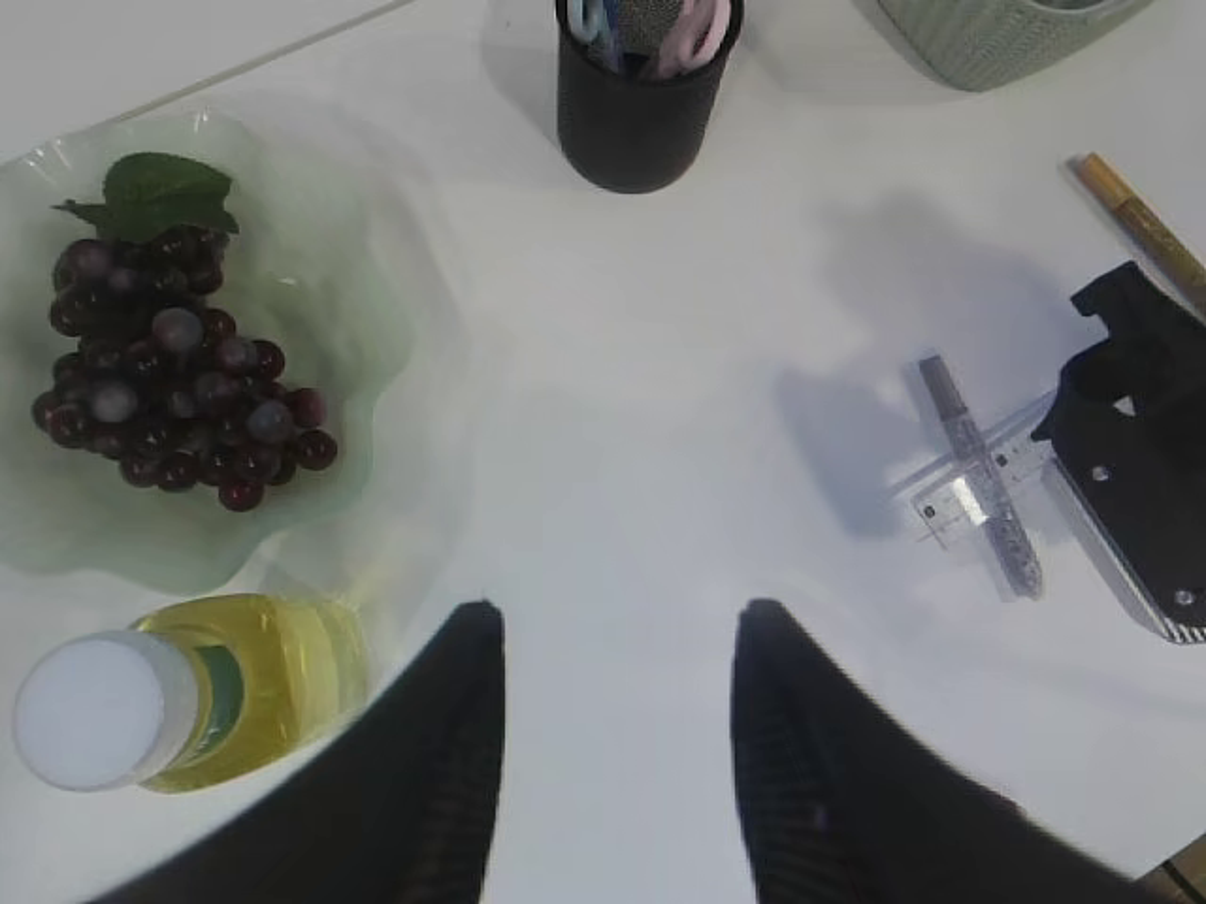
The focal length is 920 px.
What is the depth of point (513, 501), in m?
0.461
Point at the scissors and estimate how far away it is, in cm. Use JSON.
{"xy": [692, 38], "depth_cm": 40.4}
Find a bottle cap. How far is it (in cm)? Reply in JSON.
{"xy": [110, 701], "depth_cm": 24.0}
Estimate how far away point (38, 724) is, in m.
0.237
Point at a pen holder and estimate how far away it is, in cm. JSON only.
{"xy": [630, 132], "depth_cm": 44.1}
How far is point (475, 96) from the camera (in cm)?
51.0
